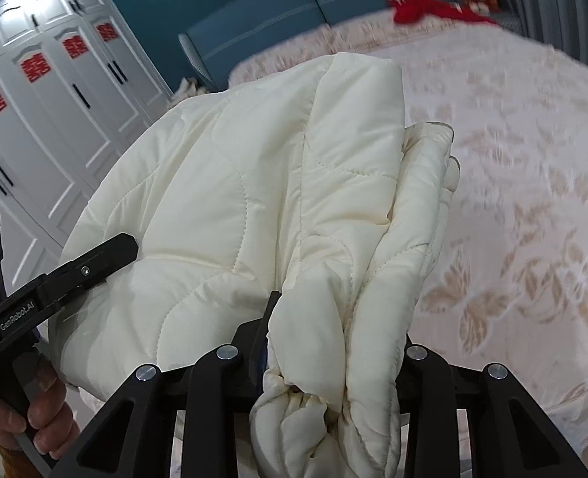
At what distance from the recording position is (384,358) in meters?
0.07

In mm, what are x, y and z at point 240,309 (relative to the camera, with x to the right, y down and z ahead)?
(-24, 31, 118)

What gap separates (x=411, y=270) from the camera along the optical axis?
8.6 cm

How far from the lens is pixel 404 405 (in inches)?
2.49

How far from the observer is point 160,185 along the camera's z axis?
15.4cm

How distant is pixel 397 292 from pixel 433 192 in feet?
0.17

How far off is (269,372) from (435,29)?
1575 mm

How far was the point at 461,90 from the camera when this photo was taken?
0.54 m

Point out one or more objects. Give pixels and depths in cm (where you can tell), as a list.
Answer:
- bed [561, 223]
- gathered sleeve cuff [313, 404]: 6.6 cm
- jacket [238, 201]: 12.9 cm

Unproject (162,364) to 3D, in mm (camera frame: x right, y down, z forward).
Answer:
(-59, 54, 102)

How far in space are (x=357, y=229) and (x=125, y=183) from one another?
0.15 m

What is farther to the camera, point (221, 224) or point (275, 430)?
point (221, 224)

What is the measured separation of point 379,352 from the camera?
7.0 cm

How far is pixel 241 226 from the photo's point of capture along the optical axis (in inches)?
5.00

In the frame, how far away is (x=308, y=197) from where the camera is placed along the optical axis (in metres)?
0.12

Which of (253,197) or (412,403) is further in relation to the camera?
(253,197)

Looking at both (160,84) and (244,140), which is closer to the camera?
(244,140)

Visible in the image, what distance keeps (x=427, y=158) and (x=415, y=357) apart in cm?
9.0
